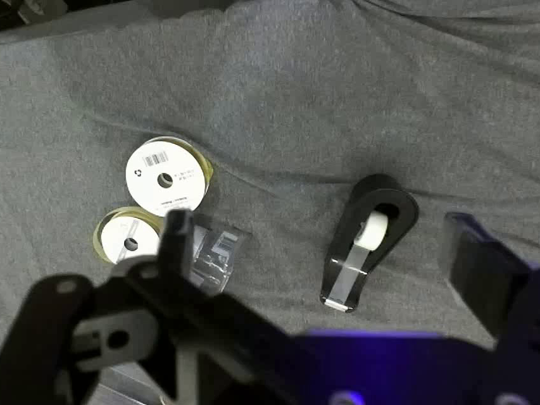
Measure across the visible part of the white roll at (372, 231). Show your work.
Actual size ≈ 4.4 cm
Edges: (364, 248), (382, 213)
Size in pixels = √((382 − 364)² + (248 − 213)²) = 39 px
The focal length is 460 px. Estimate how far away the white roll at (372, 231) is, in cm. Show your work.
Distance = focal length × actual size ÷ size in pixels = 460 × 4.4 ÷ 39 = 51.9 cm
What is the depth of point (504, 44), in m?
0.463
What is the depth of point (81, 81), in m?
0.558
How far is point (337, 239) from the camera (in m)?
0.544
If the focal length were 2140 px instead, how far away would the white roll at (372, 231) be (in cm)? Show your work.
Distance = focal length × actual size ÷ size in pixels = 2140 × 4.4 ÷ 39 = 241.4 cm
